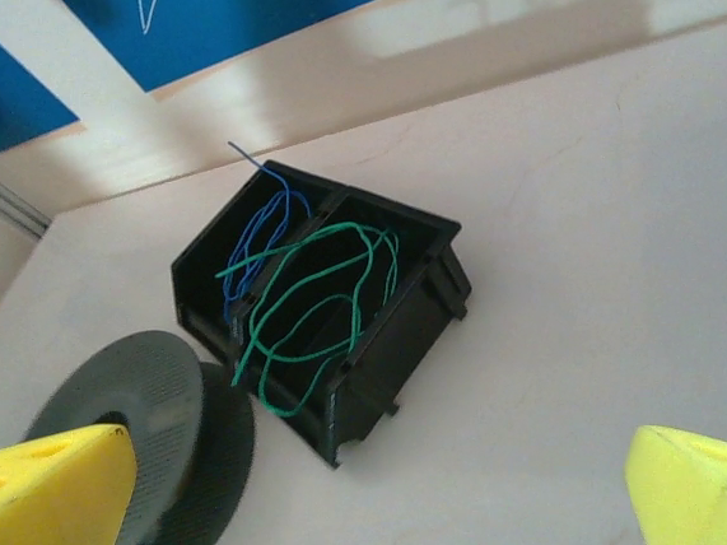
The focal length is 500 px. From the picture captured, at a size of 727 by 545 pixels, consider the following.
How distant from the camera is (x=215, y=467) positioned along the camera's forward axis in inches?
15.76

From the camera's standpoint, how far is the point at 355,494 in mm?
345

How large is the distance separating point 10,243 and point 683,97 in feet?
3.188

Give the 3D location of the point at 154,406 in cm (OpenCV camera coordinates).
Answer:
(-16.0, 10.3, 38.5)

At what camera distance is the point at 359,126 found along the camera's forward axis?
0.604 m

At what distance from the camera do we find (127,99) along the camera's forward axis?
638mm

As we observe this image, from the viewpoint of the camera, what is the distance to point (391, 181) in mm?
518

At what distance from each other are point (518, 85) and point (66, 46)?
518 mm

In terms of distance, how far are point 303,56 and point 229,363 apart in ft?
1.132

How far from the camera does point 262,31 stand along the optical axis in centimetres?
53.2

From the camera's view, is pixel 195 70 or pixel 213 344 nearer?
pixel 213 344

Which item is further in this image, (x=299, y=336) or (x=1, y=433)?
(x=1, y=433)

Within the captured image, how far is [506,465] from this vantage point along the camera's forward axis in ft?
1.025

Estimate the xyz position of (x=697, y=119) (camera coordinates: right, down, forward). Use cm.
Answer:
(27.0, -12.4, 39.6)

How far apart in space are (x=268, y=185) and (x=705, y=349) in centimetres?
38.1

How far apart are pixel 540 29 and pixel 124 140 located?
1.817 feet

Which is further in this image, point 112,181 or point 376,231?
point 112,181

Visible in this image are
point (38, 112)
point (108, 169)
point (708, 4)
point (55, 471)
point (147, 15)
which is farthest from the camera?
point (108, 169)

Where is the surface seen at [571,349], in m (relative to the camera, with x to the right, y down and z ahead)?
(0.141, 0.052, 0.336)

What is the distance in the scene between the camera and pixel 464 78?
0.540 meters

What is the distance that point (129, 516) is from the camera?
33.7cm

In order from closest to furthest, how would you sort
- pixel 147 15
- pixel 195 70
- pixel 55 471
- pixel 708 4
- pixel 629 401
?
1. pixel 55 471
2. pixel 629 401
3. pixel 708 4
4. pixel 147 15
5. pixel 195 70

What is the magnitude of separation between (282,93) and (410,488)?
46.1 centimetres
